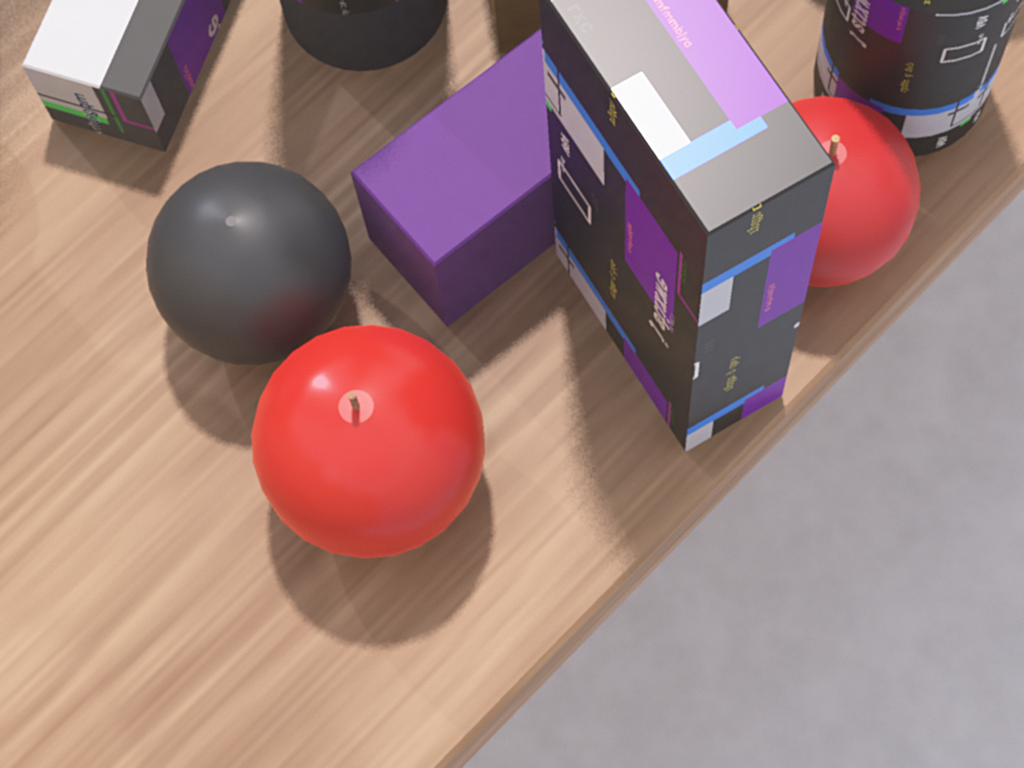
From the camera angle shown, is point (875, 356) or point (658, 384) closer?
point (658, 384)

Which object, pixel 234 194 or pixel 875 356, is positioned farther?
pixel 875 356

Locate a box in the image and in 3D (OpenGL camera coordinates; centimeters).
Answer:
(682,200), at (4.3, 4.6, -51.1)

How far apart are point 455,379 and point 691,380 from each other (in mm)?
74

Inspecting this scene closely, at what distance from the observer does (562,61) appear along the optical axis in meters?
0.550

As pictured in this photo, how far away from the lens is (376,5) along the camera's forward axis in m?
0.686

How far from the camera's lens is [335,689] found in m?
0.651

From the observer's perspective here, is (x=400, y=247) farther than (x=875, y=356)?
No

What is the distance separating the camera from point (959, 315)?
5.389 feet

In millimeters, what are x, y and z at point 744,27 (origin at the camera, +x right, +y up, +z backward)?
(83, 127, -725)

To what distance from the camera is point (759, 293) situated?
0.569 metres

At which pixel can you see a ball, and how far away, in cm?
(248,262), 63.3 cm

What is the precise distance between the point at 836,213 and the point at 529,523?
0.141 meters

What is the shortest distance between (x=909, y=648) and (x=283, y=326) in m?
1.008

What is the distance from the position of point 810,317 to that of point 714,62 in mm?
181

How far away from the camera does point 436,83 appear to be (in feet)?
2.372

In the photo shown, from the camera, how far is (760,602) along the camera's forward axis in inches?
61.86

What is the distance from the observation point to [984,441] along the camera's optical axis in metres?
1.606

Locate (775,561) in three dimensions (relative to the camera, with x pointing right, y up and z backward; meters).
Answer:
(0.204, -0.138, -1.581)
